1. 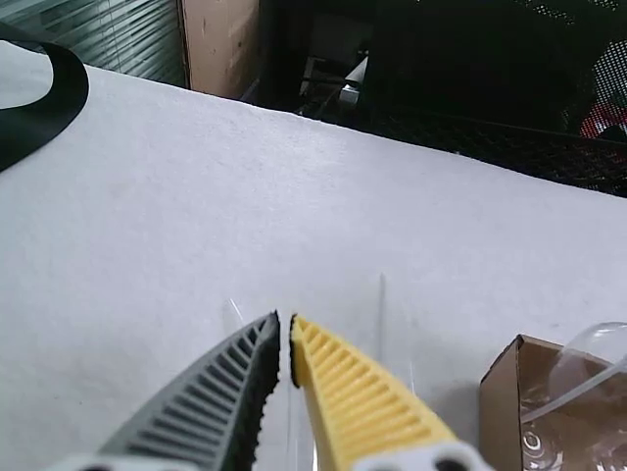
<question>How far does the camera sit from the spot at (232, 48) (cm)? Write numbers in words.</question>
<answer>One hundred eighteen centimetres</answer>
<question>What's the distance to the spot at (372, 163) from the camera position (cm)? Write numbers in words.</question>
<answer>Forty-one centimetres</answer>
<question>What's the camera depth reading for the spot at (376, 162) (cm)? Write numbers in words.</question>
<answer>Forty-two centimetres</answer>
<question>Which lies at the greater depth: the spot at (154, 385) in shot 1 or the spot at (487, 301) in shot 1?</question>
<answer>The spot at (487, 301) in shot 1</answer>
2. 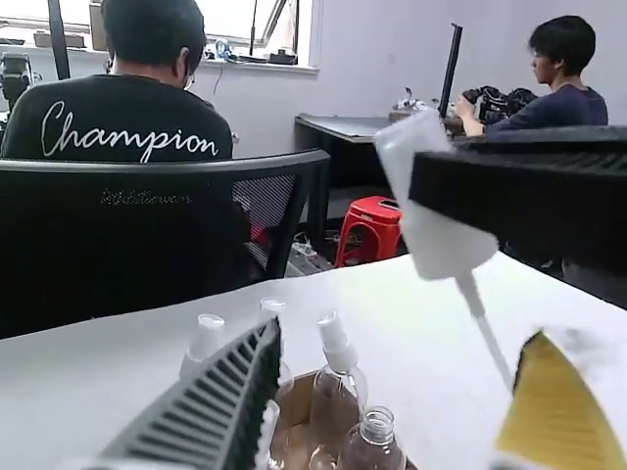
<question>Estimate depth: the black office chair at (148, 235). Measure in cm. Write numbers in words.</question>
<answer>Fifty-nine centimetres</answer>
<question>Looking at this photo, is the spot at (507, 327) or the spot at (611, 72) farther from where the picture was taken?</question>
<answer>The spot at (611, 72)</answer>
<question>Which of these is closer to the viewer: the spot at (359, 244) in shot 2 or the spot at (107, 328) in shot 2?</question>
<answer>The spot at (107, 328) in shot 2</answer>
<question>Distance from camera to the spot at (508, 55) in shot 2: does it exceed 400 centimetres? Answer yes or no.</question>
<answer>No</answer>
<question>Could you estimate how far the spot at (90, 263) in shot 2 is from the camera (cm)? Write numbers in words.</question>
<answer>Fifty-nine centimetres</answer>
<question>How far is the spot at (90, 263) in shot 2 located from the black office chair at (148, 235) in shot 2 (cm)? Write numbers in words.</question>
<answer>Nine centimetres</answer>
